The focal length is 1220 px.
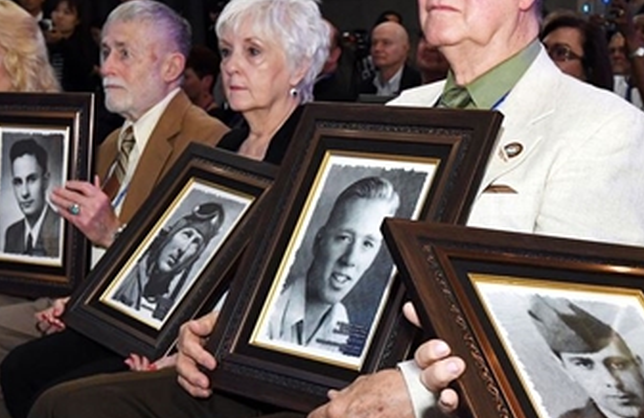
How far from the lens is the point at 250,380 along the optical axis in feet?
6.74

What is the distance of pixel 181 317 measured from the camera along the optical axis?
249 centimetres

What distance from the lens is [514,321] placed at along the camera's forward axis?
1.49 metres

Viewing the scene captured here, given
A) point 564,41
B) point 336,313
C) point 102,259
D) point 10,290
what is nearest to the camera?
point 336,313

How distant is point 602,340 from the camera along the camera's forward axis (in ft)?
4.98

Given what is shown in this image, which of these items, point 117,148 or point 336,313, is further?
point 117,148

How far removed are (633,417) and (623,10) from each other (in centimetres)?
559

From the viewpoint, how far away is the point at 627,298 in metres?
1.58

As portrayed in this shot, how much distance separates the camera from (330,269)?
2.05 metres

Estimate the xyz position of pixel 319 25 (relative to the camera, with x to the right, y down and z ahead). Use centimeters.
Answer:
(-1, -50, 339)

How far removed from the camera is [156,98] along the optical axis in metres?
3.58

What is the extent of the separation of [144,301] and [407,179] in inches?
33.5

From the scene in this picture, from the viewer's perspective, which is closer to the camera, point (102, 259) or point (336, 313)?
point (336, 313)

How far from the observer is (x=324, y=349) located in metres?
2.01

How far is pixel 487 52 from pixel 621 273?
833 millimetres

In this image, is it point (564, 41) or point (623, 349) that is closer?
point (623, 349)

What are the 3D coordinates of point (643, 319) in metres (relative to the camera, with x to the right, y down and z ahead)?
(0.42, 0.14, 1.56)

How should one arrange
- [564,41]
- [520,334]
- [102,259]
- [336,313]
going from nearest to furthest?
[520,334] < [336,313] < [102,259] < [564,41]

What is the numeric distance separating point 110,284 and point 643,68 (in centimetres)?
335

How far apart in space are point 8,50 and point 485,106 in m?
2.04

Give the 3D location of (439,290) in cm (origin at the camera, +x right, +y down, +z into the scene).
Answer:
(14, 10, 149)

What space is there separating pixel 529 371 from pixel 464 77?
1.05m

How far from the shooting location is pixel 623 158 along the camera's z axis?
2.12 m
